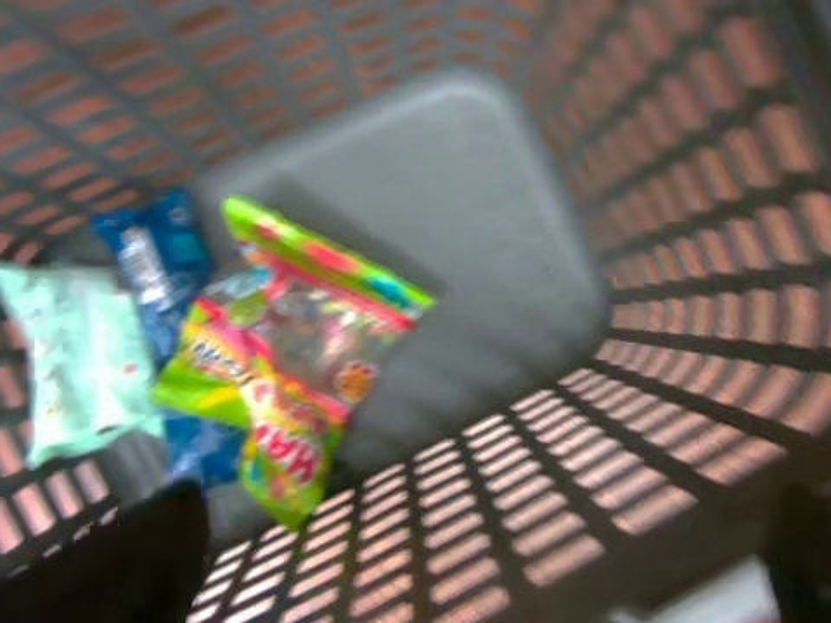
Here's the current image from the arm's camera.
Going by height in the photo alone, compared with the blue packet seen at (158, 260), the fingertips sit lower.
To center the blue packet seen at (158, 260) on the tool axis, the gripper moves 200 mm left and 51 mm down.
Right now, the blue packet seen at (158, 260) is 327 mm from the gripper tips.
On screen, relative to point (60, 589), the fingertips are higher.
